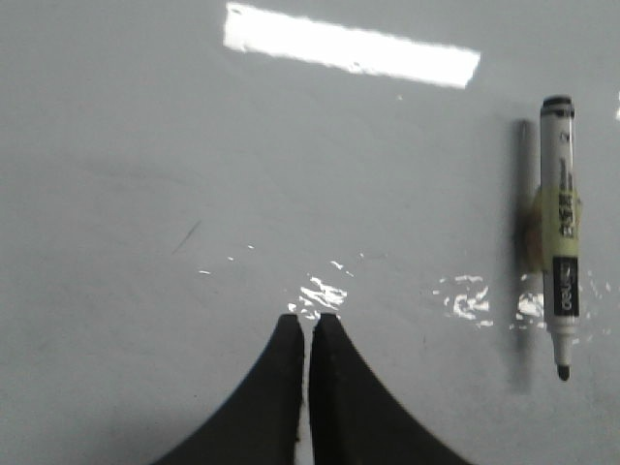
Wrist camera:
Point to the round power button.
round power button not visible
Is the bare board at pixel (194, 194) out past 90 millimetres from the camera?
yes
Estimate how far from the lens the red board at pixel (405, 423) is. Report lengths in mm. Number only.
no red board visible
